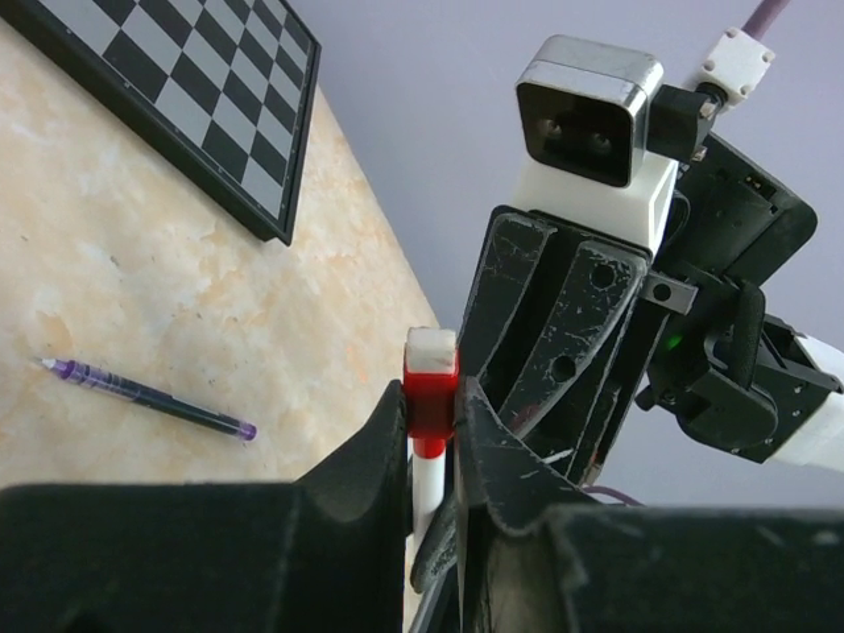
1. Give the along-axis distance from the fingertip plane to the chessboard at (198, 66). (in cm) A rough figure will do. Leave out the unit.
31
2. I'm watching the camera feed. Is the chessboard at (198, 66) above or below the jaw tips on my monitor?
above
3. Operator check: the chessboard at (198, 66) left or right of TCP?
left
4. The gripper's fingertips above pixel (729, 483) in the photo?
yes
